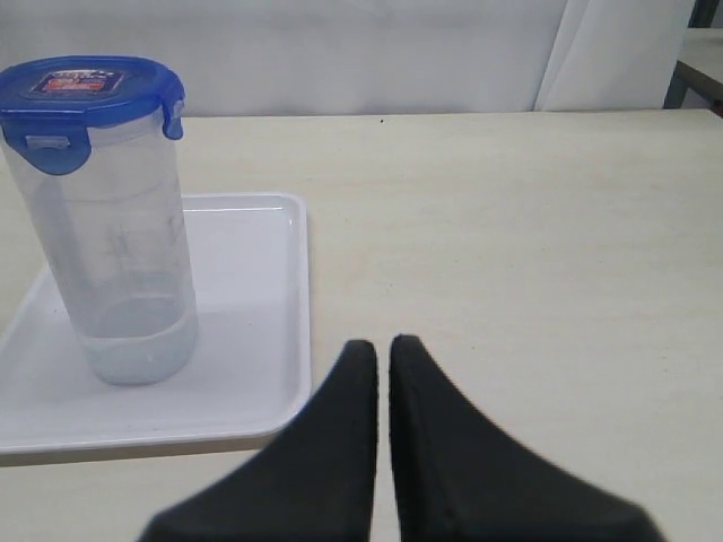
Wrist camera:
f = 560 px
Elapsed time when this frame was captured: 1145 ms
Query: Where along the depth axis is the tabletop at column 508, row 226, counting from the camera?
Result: Close to 51.8 centimetres.
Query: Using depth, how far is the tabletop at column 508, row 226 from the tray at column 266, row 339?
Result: Estimated: 25.7 centimetres.
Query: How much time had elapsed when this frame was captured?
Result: 1145 ms
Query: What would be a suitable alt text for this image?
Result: A gripper's view of a lidded clear container on a tray at the left of a light-coloured table.
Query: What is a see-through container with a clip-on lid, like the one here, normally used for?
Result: Storing food or drink
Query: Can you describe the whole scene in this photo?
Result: A clear plastic container with a blue lid stands on a white rectangular tray on the left side of a pale tabletop. The rest of the table is mostly empty, and white panels or sheeting hang behind it. Two dark gripper fingers reach in from the bottom edge of the view.
